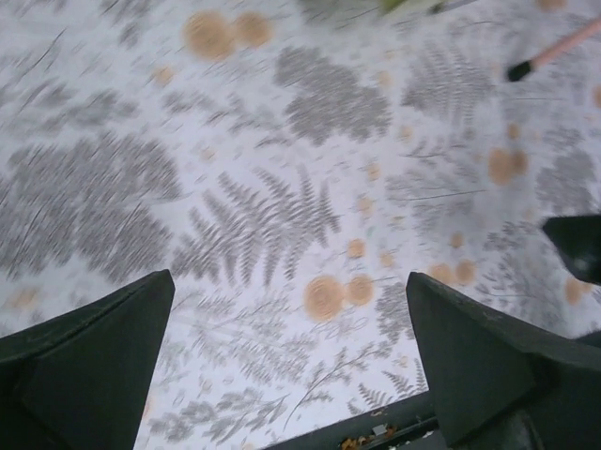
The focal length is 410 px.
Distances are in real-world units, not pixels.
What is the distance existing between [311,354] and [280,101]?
0.222 metres

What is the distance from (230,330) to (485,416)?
0.251 metres

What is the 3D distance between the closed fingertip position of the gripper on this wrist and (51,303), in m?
0.195

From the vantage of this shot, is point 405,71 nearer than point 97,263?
No

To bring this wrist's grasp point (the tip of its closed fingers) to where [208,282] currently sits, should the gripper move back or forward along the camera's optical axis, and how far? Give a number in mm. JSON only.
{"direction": "forward", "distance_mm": 162}

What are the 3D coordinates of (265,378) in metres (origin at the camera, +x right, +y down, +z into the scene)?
(-0.029, 0.126, 0.329)

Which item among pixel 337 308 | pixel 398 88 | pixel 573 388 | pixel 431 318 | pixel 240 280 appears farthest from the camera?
pixel 398 88

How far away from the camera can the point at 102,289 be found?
274 mm

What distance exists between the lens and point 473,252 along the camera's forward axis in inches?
18.17

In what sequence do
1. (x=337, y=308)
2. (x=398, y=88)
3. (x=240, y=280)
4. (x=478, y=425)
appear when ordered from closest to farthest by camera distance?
(x=478, y=425) → (x=240, y=280) → (x=337, y=308) → (x=398, y=88)

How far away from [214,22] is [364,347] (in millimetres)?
313

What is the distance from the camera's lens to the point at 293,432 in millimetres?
339

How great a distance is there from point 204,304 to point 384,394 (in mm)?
203

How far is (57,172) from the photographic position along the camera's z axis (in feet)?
0.867

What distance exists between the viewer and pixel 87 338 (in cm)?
8.7

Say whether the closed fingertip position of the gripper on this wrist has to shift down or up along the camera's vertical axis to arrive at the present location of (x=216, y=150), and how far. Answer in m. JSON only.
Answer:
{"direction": "up", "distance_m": 0.079}

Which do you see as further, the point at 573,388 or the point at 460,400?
the point at 460,400

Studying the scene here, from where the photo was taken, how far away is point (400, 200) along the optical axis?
16.19 inches

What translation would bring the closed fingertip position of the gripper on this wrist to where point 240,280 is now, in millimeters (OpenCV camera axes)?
(-43, 25, 174)

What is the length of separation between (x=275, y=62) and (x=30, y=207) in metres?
0.221

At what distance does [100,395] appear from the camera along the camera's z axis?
3.68 inches

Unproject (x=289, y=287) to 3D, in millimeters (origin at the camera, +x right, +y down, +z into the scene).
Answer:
(-9, 53, 345)

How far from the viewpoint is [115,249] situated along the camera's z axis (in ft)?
0.916

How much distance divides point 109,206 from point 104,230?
0.055 feet

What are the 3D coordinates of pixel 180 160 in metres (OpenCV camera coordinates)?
(-0.091, -0.049, 0.305)

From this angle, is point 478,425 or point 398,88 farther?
point 398,88

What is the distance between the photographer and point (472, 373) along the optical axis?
0.310ft
